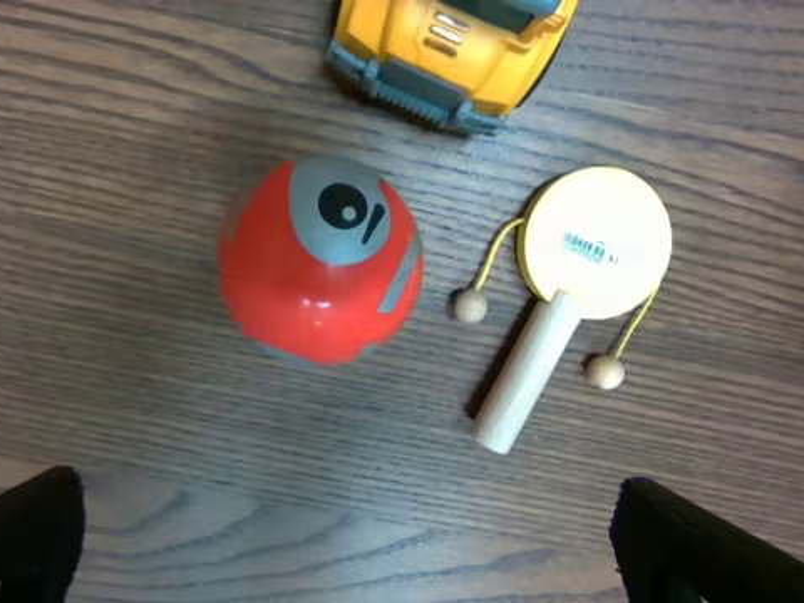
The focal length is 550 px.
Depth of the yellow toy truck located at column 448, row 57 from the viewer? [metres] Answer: 0.136 m
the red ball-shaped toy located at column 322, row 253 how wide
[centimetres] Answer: 5.3 cm
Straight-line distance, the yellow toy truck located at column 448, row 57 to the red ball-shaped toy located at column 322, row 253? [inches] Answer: 2.3 in
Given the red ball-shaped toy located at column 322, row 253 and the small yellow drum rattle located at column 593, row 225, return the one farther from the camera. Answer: the small yellow drum rattle
